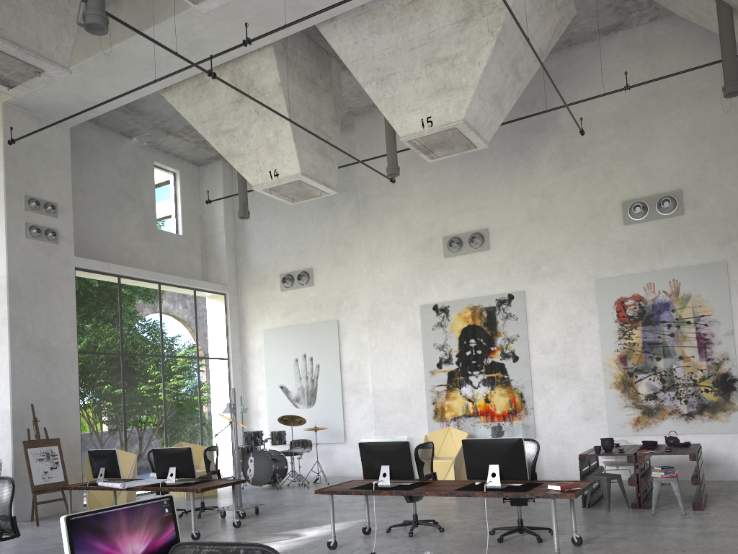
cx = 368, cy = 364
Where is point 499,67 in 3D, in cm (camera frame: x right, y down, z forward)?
(197, -451, 961)

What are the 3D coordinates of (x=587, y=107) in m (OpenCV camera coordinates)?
(4.30, -5.06, 12.43)

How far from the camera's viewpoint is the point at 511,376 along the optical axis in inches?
514

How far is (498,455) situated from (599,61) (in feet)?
30.4

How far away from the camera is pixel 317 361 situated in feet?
52.3

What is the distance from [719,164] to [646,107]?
1742 mm

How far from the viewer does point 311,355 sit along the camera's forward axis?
16.0 m

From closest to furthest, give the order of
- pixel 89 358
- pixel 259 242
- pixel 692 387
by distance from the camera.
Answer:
pixel 692 387, pixel 259 242, pixel 89 358

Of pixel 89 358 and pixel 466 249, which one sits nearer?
pixel 466 249

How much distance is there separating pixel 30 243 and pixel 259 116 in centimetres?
510

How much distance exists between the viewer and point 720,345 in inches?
441

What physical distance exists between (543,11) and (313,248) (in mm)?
8015

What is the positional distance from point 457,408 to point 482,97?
250 inches

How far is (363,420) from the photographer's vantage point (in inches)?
602

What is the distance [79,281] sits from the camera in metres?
31.1

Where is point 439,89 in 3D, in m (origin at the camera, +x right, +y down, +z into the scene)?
(1.09, -4.23, 9.70)

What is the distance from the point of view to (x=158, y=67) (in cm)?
1105

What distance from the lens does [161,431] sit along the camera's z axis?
111 feet

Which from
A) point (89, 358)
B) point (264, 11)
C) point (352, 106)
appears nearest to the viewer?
point (264, 11)

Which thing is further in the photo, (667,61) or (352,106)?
(352,106)

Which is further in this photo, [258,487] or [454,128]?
[258,487]

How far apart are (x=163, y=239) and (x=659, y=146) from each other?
11517mm

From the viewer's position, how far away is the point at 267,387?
1671cm
